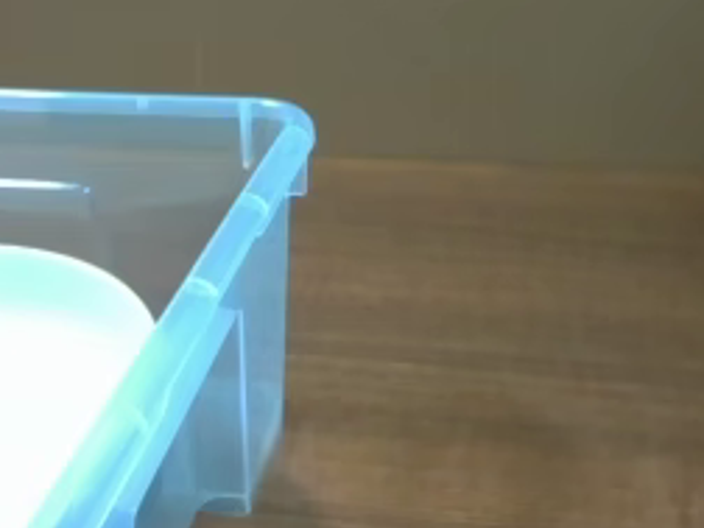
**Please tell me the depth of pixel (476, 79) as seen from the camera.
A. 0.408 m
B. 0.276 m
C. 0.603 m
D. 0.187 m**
C. 0.603 m

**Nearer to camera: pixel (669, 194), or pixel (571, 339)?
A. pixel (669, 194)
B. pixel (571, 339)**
B. pixel (571, 339)

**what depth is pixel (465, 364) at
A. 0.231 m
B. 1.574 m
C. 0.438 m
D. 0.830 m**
C. 0.438 m

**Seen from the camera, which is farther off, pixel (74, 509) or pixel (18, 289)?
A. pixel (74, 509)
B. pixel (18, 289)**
B. pixel (18, 289)

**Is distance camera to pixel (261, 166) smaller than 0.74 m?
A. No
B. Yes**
B. Yes

